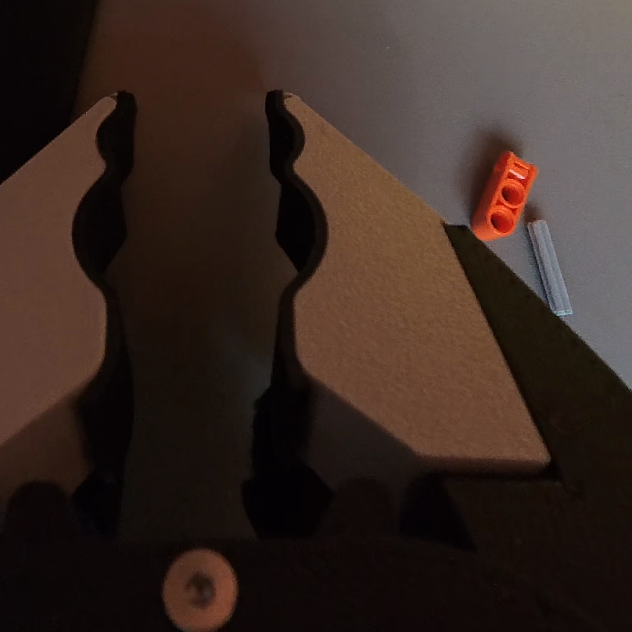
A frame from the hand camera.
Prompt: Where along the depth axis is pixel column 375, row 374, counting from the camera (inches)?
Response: 3

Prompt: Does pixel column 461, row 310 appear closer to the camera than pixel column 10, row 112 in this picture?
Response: Yep

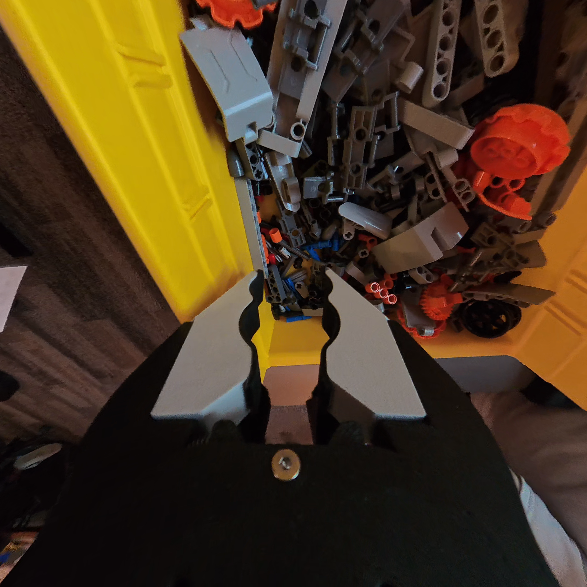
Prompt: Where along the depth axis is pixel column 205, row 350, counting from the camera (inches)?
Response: 3

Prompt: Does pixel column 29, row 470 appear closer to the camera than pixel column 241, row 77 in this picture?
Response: Nope

